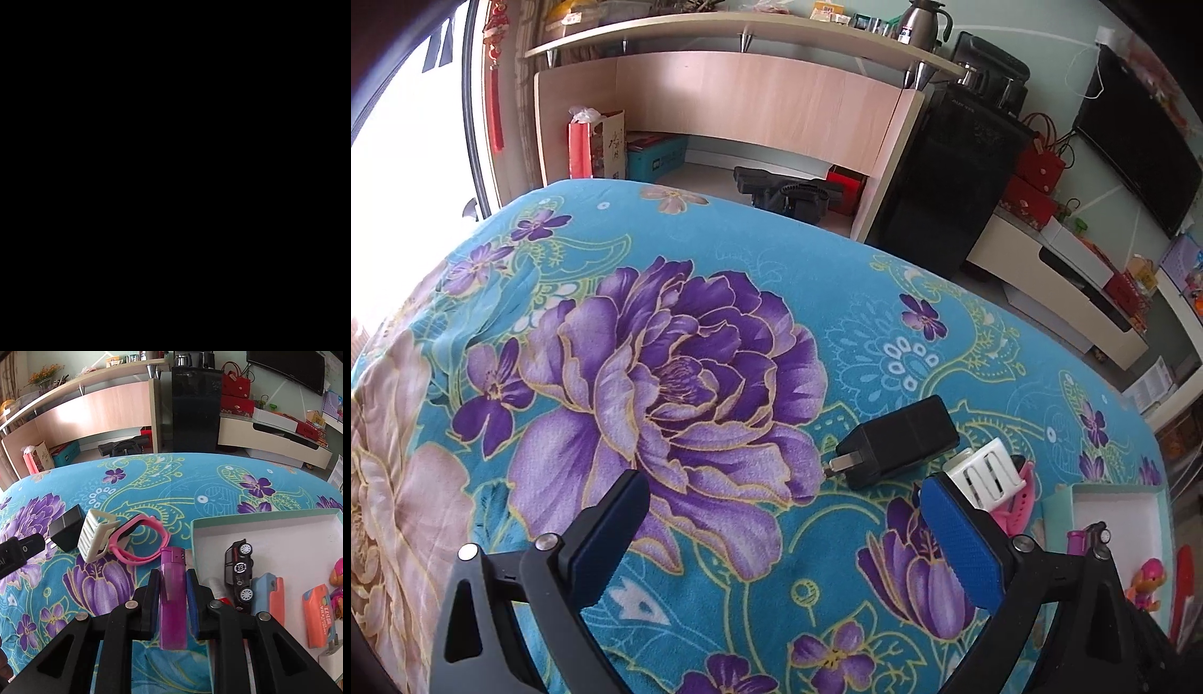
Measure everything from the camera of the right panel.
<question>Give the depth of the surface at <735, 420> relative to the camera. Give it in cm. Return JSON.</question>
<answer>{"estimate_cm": 17.0}</answer>
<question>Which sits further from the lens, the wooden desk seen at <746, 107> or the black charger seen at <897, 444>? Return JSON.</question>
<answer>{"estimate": "wooden desk"}</answer>
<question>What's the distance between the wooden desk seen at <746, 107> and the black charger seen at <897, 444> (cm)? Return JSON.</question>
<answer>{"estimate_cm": 133.3}</answer>
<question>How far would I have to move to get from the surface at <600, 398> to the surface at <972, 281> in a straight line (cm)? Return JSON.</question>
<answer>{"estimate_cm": 144.5}</answer>
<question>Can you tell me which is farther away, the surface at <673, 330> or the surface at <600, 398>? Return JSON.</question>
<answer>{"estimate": "surface at <673, 330>"}</answer>
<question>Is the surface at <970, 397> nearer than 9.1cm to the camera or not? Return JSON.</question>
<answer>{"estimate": false}</answer>
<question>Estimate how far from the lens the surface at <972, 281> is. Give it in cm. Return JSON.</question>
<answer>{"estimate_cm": 119.7}</answer>
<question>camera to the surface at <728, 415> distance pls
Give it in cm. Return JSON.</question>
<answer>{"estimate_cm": 17.1}</answer>
